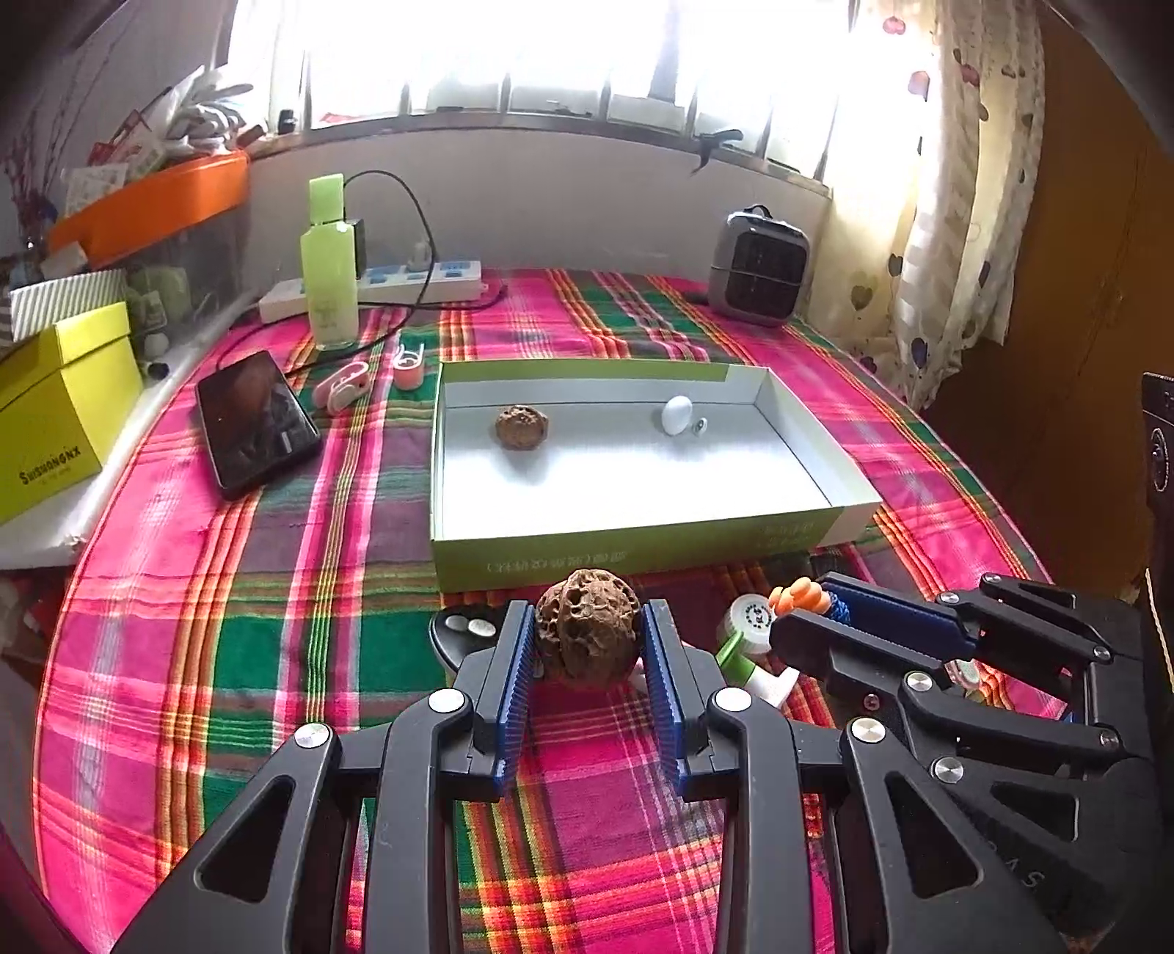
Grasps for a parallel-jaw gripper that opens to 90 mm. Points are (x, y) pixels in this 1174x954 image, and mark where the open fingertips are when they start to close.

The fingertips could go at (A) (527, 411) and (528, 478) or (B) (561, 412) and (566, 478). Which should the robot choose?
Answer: A

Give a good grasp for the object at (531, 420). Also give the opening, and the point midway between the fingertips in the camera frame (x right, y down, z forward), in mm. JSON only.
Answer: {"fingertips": [[473, 434], [571, 451]], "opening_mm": 60, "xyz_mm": [-38, -33, 262]}

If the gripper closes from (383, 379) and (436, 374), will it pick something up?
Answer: Yes

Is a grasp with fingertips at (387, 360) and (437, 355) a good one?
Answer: No

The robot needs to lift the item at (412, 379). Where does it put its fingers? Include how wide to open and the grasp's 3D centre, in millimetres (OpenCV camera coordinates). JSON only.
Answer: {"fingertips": [[382, 376], [439, 373]], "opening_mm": 44, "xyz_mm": [-131, -92, 309]}

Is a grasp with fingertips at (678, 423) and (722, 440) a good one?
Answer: No

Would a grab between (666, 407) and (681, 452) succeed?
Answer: Yes

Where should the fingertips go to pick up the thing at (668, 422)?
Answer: [[650, 414], [697, 445]]

